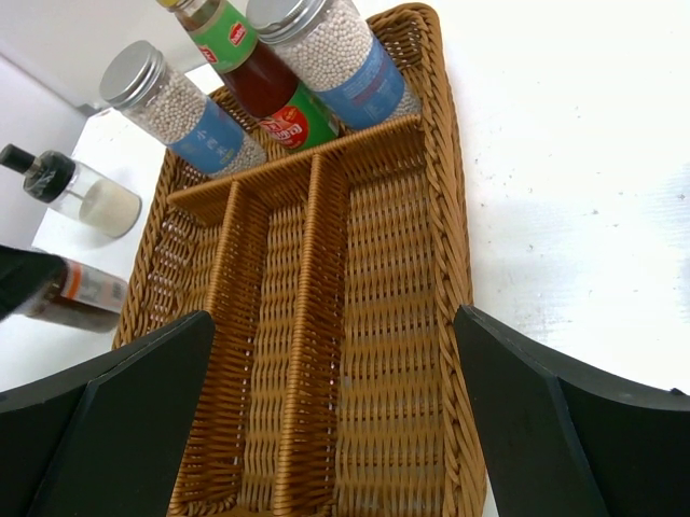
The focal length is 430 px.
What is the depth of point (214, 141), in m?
0.379
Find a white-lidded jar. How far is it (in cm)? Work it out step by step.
Position in the image: (321, 38)
Opposite edges: (305, 84), (367, 24)
Size in the image = √((367 - 305)² + (84 - 24)²) = 86 px
Physical size ≈ 5.6 cm
Depth = focal length × physical size / size in the image = 430 × 5.6 / 86 = 28.0 cm
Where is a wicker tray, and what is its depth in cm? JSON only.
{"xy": [325, 257], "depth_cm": 30.8}
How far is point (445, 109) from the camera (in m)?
0.280
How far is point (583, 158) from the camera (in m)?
0.286
